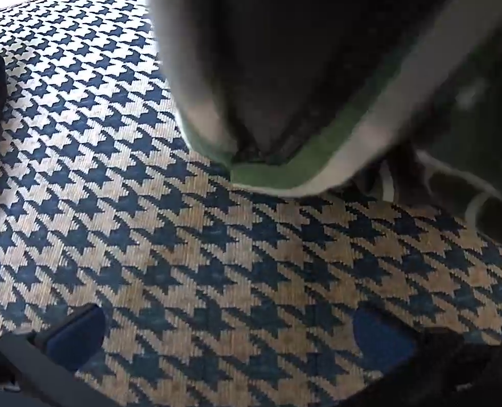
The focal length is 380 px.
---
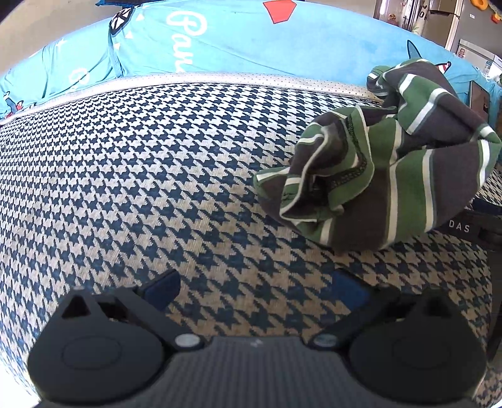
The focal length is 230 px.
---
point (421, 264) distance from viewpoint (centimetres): 18
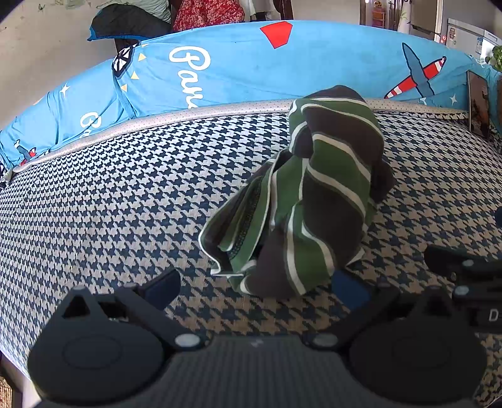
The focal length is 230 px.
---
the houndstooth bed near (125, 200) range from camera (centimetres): 31
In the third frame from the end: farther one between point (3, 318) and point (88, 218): point (88, 218)
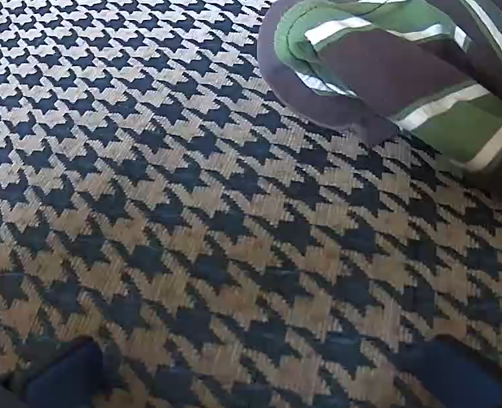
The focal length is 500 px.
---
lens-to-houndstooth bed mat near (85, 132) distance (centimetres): 23
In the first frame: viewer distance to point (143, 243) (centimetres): 20
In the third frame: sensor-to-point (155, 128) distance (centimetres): 42
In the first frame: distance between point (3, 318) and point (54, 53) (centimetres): 26
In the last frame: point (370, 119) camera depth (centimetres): 21
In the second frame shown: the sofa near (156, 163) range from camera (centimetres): 26
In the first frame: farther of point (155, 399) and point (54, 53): point (54, 53)
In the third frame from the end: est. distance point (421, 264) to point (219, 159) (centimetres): 24
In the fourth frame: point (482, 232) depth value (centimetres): 18
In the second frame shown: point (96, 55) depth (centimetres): 48
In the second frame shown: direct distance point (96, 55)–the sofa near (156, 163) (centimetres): 64
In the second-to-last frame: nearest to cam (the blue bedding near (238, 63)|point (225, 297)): point (225, 297)
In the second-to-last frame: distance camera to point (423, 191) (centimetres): 25
